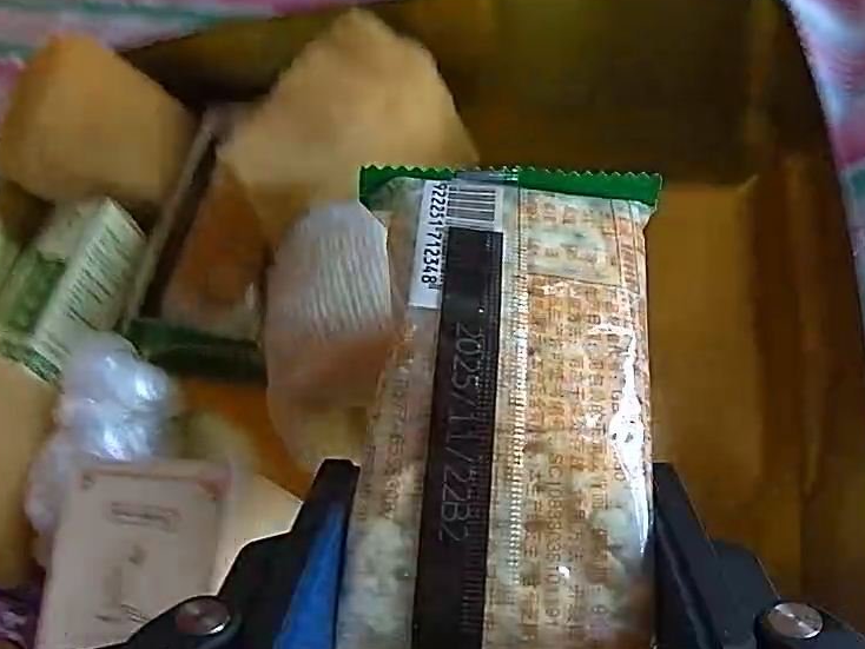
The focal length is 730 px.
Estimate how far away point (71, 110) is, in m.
0.21
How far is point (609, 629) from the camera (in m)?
0.10
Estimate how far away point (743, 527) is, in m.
0.17
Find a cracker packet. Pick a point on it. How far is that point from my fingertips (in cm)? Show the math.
Where the fingertips would meet: at (500, 489), depth ≈ 12.9 cm
Cracker packet: at (522, 406), depth ≈ 10.9 cm
Forward = object depth - fingertip depth = 10.9 - 12.9 = -2.0 cm
Right of the fingertips ≈ 0.3 cm
Down from the fingertips ≈ -1.9 cm
Straight-line distance = √(forward² + right² + down²) = √((-2.0)² + 0.3² + (-1.9)²) = 2.8 cm
